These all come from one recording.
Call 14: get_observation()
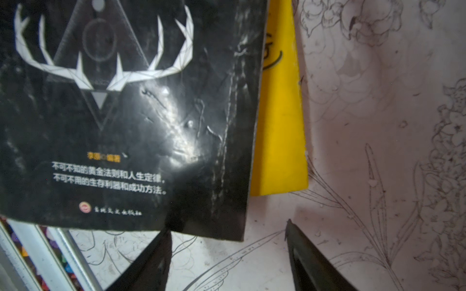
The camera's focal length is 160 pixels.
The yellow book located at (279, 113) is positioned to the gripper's right.
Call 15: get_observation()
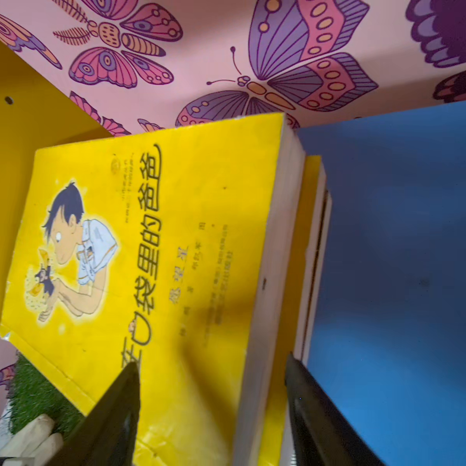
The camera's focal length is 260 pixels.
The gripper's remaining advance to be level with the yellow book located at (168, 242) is 2 inches.
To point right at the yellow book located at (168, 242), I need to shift 1 inch to the left and 1 inch up.
